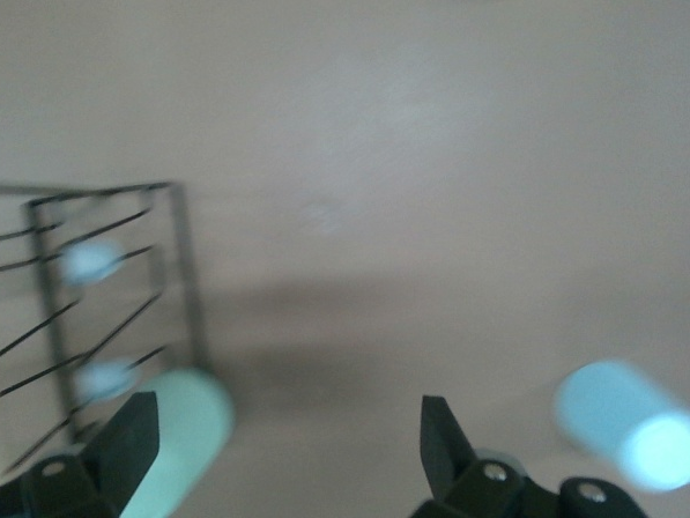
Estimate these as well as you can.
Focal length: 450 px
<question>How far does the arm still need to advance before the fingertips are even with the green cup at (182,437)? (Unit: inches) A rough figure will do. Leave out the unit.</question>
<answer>6</answer>
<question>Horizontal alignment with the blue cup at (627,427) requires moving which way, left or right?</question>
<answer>right</answer>
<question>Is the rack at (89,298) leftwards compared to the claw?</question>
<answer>yep</answer>
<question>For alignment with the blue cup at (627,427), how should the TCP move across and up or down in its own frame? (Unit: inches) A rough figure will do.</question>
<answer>right: 9, then down: 4</answer>
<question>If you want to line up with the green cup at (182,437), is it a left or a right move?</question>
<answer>left</answer>
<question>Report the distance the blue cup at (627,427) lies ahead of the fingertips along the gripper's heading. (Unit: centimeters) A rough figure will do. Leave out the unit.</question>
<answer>14</answer>
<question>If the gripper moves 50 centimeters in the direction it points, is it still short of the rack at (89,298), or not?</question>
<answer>nope</answer>
